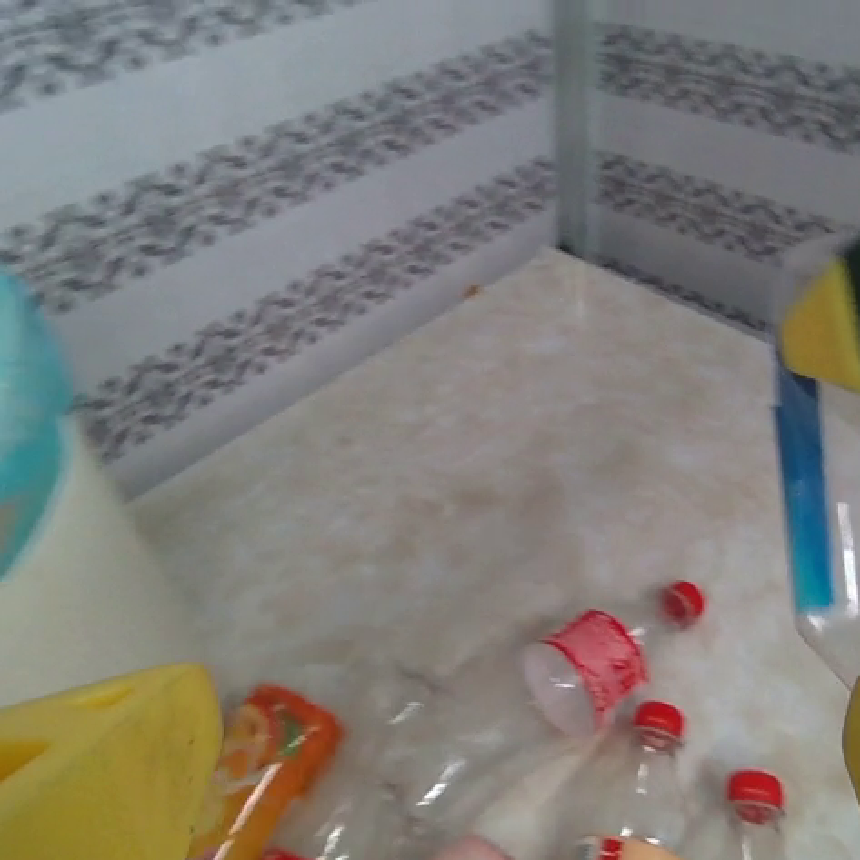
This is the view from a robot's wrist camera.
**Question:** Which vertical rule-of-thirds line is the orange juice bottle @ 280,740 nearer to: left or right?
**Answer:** left

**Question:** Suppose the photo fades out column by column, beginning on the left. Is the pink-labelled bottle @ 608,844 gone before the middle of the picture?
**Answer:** no

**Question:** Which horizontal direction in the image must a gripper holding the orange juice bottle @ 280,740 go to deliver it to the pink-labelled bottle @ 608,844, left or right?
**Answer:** right

